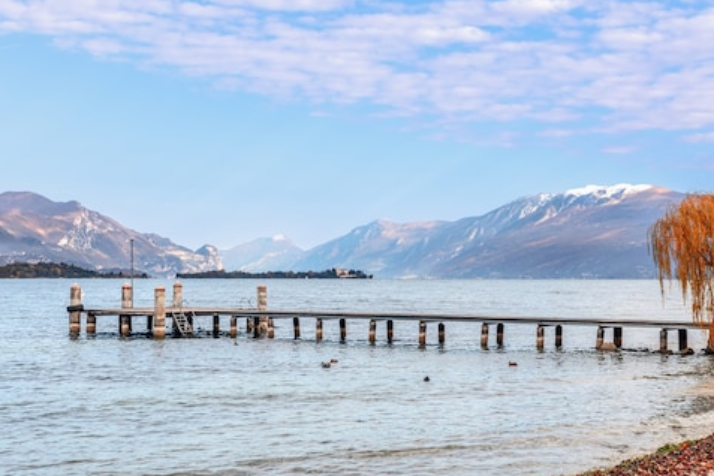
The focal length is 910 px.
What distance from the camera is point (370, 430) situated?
2905 centimetres

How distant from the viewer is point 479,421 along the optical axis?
3045cm

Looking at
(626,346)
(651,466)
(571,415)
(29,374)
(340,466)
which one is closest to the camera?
(651,466)

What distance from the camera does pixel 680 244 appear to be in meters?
47.1

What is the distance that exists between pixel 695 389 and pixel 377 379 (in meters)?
15.0

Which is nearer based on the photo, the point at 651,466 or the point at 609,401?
the point at 651,466

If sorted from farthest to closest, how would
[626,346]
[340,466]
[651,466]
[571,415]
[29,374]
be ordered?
1. [626,346]
2. [29,374]
3. [571,415]
4. [340,466]
5. [651,466]

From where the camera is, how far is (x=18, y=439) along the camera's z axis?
29303mm

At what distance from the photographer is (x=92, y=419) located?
1303 inches

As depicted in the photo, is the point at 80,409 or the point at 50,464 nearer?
the point at 50,464

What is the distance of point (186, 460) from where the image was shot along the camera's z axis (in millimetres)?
24860

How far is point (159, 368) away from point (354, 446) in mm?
26809

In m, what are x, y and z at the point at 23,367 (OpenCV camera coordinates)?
(-18.93, 7.35, 52.53)

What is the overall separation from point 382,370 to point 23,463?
25805 millimetres

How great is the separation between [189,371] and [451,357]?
16578 millimetres

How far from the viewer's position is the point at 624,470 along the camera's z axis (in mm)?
19563

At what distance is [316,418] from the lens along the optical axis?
31976 millimetres

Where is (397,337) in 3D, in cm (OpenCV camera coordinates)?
(346, 849, 7753)

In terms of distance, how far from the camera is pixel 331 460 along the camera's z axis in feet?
79.5

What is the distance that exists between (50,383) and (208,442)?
2001cm

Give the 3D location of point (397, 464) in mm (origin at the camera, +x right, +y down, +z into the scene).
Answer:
(1047, 5852, 23504)

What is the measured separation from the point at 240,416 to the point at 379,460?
32.7ft
